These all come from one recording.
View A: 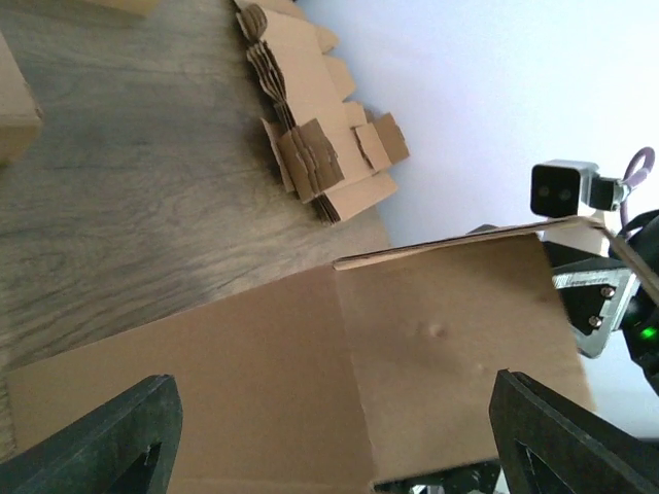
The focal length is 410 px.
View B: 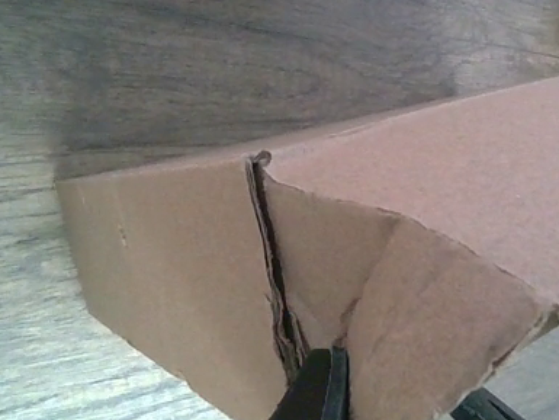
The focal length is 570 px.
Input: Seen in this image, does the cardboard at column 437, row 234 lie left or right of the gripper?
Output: right
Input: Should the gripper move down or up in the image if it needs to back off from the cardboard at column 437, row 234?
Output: down
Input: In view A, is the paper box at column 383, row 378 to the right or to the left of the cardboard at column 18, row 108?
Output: right
